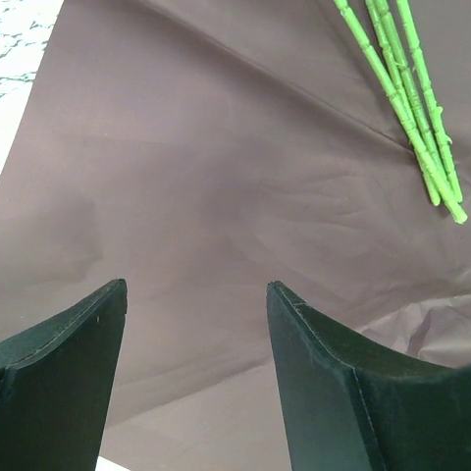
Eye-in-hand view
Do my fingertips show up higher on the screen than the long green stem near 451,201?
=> no
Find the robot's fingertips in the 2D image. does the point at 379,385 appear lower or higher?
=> lower
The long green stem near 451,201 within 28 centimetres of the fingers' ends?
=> yes
